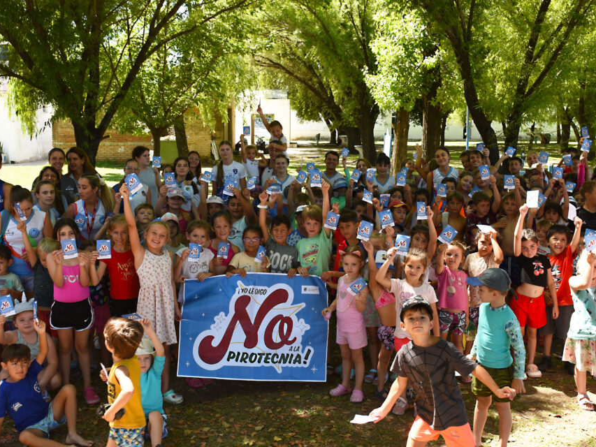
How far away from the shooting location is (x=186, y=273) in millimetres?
6160

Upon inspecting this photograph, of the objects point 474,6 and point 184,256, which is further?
point 474,6

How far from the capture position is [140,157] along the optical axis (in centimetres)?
847

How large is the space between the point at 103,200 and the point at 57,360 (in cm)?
187

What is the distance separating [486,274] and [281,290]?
6.77 ft

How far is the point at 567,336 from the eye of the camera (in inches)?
232

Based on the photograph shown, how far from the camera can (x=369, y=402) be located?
555cm

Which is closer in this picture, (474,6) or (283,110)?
(474,6)

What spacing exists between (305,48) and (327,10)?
2.16 metres

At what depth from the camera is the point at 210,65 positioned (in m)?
15.1

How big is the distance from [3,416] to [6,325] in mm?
1125

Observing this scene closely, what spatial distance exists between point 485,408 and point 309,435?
1.37 meters

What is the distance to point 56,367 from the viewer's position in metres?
5.47

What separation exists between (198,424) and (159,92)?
12.1m

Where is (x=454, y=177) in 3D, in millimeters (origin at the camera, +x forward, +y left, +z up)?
(8777, -2174, 645)

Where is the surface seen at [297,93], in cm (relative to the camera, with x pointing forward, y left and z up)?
(3335, 3, 680)

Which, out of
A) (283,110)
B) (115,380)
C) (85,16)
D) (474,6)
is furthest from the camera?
(283,110)

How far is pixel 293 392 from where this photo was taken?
582 centimetres

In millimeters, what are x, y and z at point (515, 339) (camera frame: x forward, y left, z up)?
(4613, -1589, -845)

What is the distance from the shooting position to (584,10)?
42.5ft

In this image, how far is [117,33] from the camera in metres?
11.9

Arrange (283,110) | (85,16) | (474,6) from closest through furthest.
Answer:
(85,16) < (474,6) < (283,110)

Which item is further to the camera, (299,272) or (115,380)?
(299,272)
